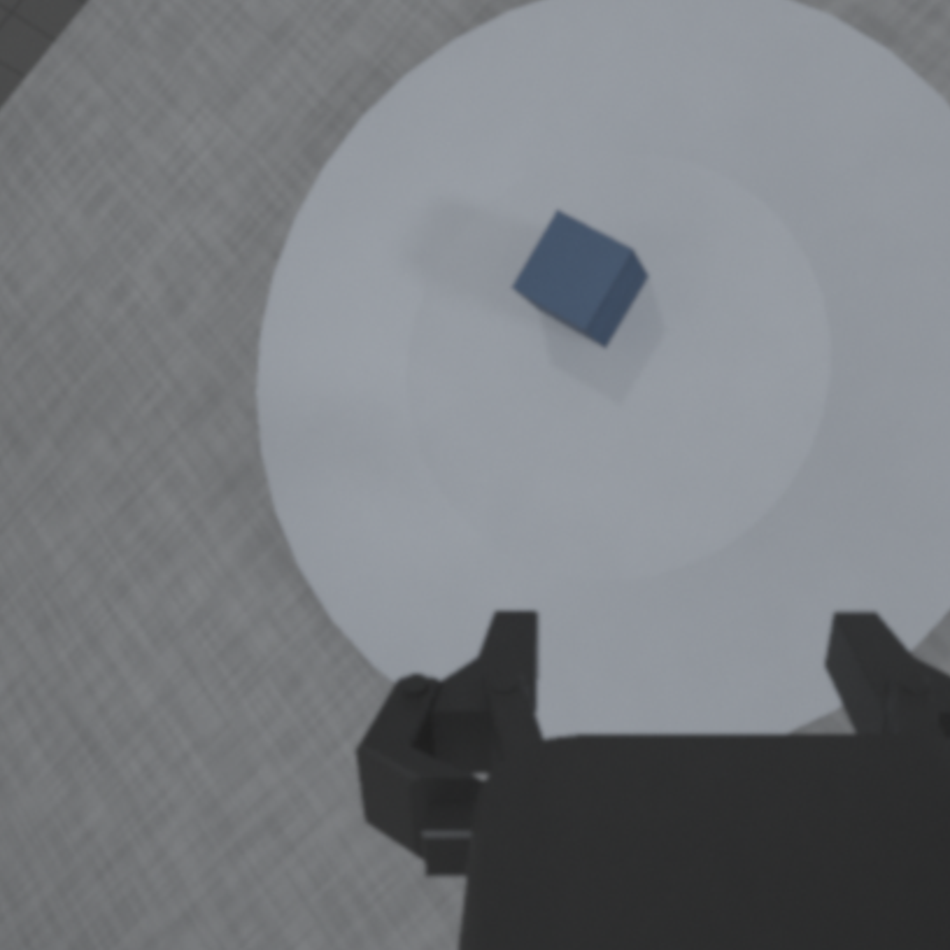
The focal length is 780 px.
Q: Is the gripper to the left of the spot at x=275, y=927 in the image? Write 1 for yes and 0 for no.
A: 0
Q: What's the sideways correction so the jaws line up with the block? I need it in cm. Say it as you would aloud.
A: Two centimetres to the left.
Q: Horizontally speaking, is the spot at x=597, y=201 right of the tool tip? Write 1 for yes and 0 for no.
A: 0
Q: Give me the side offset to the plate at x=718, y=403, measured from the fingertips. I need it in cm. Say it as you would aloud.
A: Two centimetres to the right.
